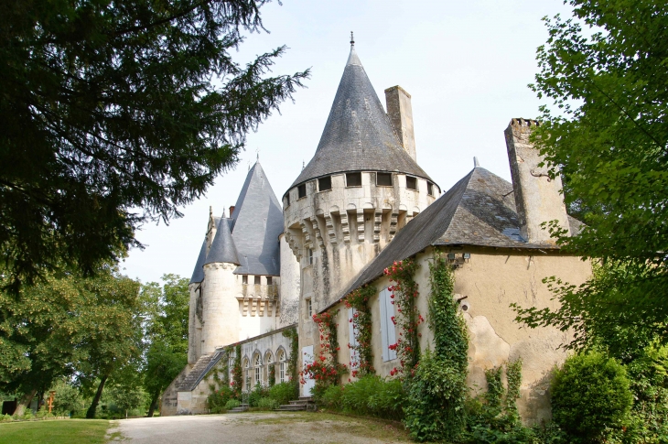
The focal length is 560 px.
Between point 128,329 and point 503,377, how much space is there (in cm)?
2012

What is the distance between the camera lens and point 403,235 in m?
17.0

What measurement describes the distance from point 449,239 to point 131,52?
7.33 m

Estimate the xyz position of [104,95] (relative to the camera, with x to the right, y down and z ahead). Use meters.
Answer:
(-2.47, -1.36, 6.05)

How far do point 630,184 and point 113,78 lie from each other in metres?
5.87

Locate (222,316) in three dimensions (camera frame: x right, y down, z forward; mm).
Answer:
(-5734, 4861, 28922)

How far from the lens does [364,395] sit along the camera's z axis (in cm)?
1267

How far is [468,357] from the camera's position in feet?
35.3

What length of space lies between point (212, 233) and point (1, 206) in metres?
28.0

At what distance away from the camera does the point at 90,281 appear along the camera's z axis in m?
25.5

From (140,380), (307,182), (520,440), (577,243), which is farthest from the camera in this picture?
(140,380)

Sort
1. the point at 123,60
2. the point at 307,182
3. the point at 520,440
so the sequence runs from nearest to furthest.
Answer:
1. the point at 123,60
2. the point at 520,440
3. the point at 307,182

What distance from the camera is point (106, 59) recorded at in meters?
5.85

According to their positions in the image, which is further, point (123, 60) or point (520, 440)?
point (520, 440)

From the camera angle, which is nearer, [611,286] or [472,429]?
[611,286]

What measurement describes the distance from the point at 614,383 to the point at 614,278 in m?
2.53

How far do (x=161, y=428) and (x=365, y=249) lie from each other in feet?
28.8

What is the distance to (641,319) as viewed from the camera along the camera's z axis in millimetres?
7859

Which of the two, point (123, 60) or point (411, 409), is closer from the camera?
point (123, 60)

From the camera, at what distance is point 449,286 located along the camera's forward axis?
11.0m

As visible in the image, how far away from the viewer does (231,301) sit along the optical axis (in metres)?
29.3

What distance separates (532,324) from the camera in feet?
28.3

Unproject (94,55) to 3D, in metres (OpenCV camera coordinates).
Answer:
(-2.42, -1.69, 5.68)
